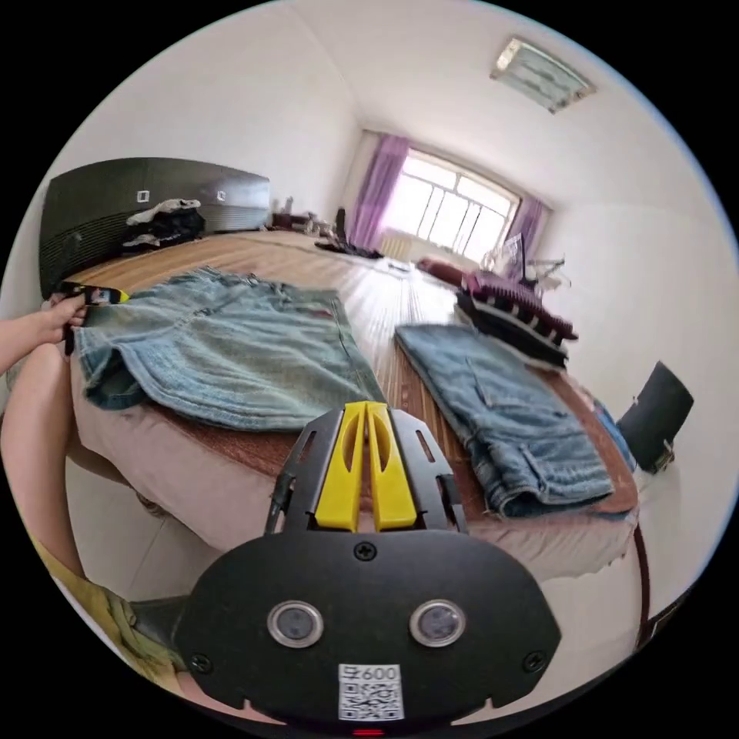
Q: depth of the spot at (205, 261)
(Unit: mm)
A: Maybe 935 millimeters.
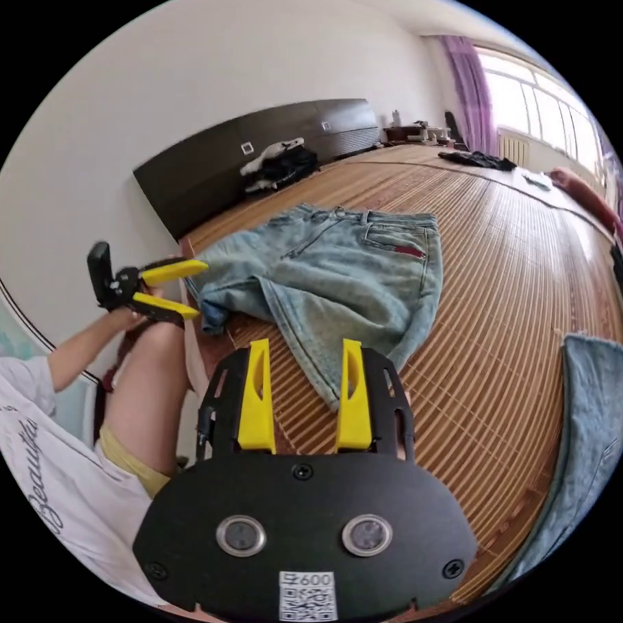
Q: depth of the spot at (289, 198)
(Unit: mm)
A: Maybe 1264 millimeters.
